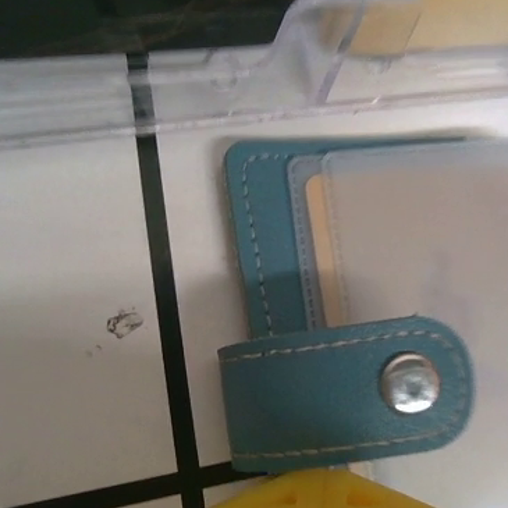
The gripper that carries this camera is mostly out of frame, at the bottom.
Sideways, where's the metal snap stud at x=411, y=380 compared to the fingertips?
right by 1.4 centimeters
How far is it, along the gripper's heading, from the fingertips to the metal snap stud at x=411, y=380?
approx. 0.5 centimeters
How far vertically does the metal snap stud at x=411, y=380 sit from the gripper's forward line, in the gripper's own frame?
up by 2.1 centimeters
